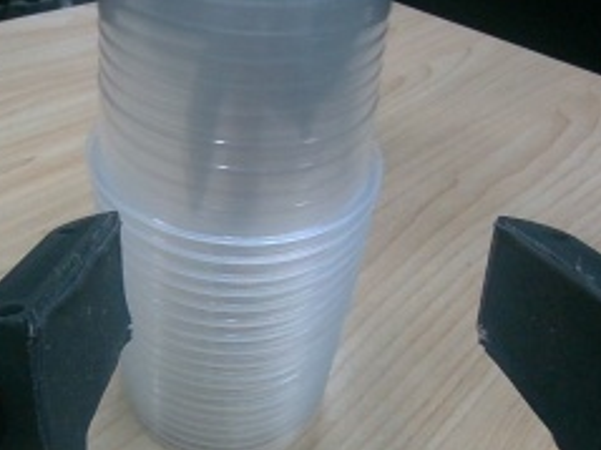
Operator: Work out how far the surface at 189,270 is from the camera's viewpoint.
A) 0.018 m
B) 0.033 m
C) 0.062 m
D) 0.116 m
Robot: D) 0.116 m
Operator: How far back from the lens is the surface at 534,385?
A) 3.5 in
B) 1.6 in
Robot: A) 3.5 in
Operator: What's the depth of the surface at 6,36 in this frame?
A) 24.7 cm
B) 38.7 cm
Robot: B) 38.7 cm
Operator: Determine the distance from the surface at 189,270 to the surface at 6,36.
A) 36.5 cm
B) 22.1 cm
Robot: A) 36.5 cm
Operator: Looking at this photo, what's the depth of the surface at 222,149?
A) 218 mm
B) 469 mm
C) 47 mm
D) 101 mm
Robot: D) 101 mm
